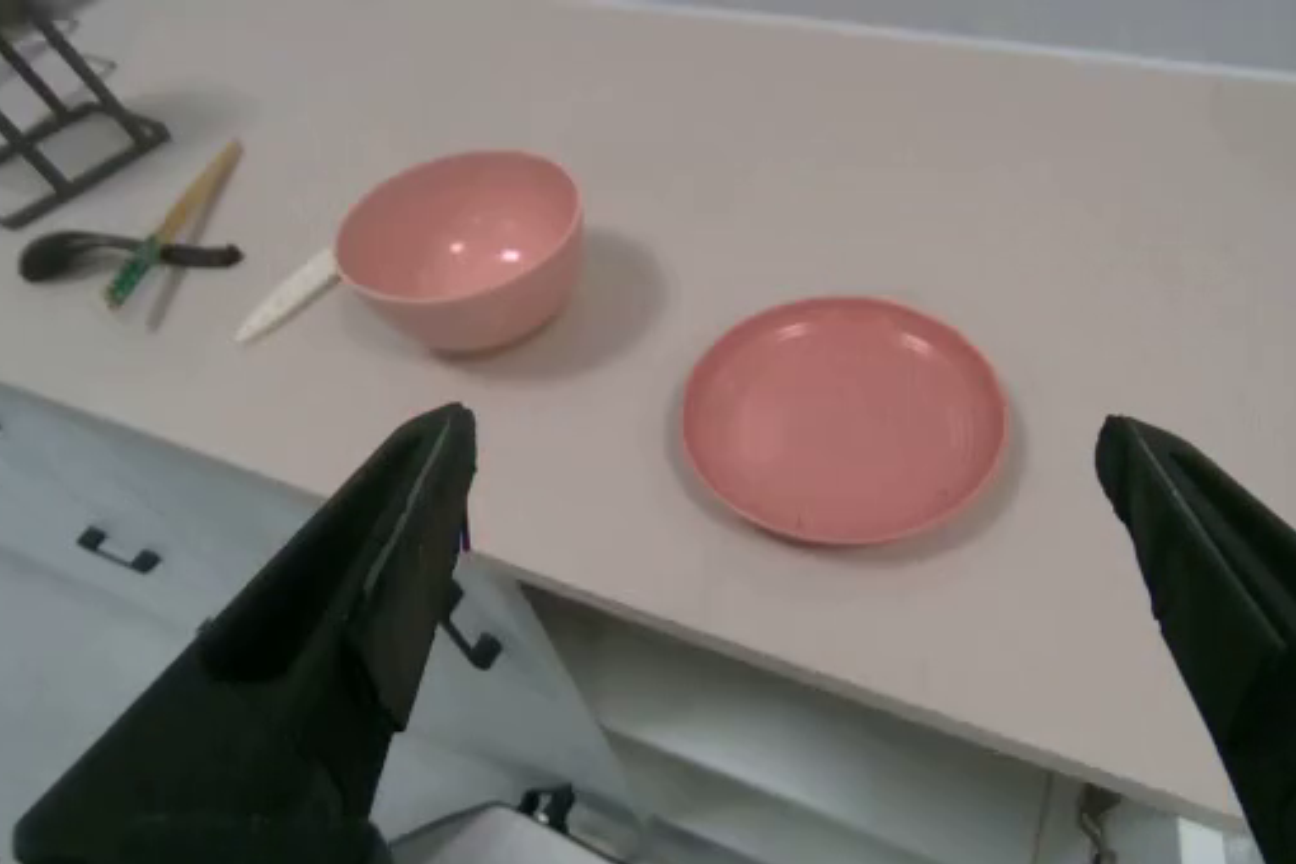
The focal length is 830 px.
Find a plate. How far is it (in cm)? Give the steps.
Pixel: (847, 418)
Endpoints: (679, 421), (1007, 421)
Size in pixels = 1007 - 679 = 328 px
True size ≈ 17.1 cm
Depth = focal length · true size / size in pixels = 830 · 17.1 / 328 = 43.3 cm
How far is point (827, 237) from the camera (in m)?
0.553
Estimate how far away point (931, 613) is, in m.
0.376
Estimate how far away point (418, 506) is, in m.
0.101
